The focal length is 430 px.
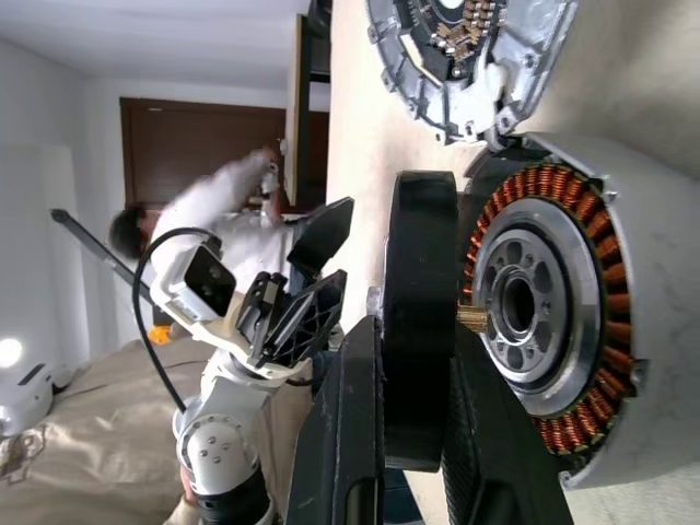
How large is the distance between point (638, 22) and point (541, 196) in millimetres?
55

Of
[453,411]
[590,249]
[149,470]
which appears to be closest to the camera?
[453,411]

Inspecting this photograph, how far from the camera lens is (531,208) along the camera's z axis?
4.81 inches

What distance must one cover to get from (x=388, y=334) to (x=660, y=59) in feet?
0.356

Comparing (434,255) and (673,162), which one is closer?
(434,255)

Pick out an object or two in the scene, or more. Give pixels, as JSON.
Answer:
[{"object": "little brass shaft", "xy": [473, 317]}]

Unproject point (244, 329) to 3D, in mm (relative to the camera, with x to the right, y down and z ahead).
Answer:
(-68, 49, 299)

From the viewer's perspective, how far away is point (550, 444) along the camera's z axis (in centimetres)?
10.7

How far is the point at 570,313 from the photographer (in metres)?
0.106

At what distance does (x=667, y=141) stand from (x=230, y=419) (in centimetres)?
32.9

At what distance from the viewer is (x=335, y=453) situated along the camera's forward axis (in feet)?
0.200

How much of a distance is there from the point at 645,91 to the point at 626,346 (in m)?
0.074

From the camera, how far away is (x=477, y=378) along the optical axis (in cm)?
7.1

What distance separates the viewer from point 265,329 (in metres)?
0.283

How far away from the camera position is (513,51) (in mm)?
113

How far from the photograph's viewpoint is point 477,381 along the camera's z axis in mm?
71

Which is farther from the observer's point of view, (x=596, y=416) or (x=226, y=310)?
(x=226, y=310)

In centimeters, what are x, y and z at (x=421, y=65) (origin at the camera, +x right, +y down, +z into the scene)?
(2.9, -7.0, 15.5)
